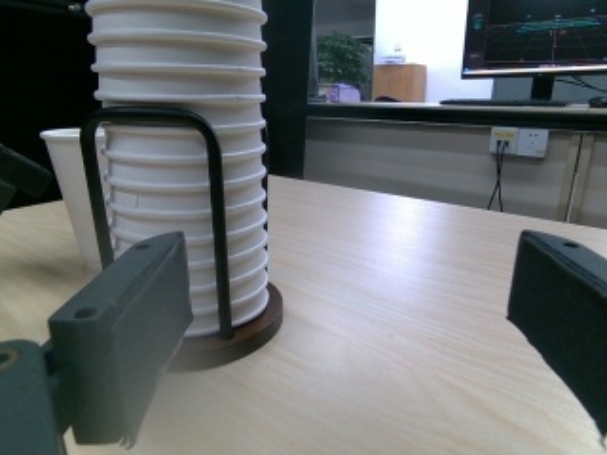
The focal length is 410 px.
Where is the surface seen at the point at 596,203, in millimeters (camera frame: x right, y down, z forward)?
(898, -73, 1231)

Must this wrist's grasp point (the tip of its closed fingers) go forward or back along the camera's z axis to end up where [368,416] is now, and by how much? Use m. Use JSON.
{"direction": "forward", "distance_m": 0.069}

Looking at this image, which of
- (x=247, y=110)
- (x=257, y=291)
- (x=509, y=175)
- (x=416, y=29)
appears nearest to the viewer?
(x=247, y=110)

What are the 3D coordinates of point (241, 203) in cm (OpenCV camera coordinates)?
(-3.2, -1.2, 21.6)

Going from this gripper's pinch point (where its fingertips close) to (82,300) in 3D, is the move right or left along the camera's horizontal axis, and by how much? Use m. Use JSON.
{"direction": "left", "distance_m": 0.049}

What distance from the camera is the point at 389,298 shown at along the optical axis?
28.8 cm

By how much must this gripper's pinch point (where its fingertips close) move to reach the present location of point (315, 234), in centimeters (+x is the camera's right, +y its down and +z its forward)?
(0.1, 0.0, 30.8)

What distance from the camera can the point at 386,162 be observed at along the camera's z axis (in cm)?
166.0

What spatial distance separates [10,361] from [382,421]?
0.153 metres

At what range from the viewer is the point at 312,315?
0.873ft

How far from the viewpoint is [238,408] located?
0.614 feet

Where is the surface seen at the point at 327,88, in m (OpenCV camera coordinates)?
(0.117, -0.682, 2.009)

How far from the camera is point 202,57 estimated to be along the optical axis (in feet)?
0.609

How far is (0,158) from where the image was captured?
1.080ft

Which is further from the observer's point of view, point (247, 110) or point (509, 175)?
point (509, 175)

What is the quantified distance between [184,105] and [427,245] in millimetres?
272

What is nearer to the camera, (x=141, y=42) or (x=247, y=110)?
(x=141, y=42)

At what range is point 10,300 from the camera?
11.39 inches

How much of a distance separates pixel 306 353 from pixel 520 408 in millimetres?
107

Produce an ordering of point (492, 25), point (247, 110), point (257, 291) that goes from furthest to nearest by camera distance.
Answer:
point (492, 25) → point (257, 291) → point (247, 110)

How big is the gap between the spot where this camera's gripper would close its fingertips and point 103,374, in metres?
0.065

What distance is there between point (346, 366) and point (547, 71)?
5.603 ft

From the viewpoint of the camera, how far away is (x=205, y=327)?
0.220m

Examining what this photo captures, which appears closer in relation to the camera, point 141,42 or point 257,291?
point 141,42

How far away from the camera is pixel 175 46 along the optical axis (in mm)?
180

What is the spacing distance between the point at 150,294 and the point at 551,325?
0.079 metres

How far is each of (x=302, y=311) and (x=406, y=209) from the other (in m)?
0.276
